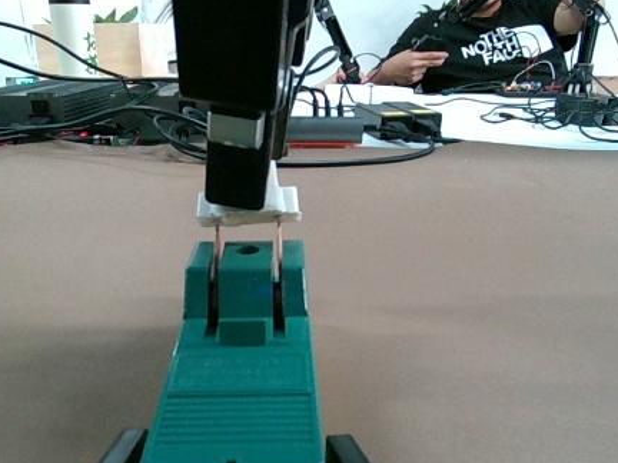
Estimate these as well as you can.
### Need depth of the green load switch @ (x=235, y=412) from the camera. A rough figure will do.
0.14 m

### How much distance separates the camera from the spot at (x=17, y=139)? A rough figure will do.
0.65 m

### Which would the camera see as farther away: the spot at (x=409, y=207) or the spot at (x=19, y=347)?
the spot at (x=409, y=207)

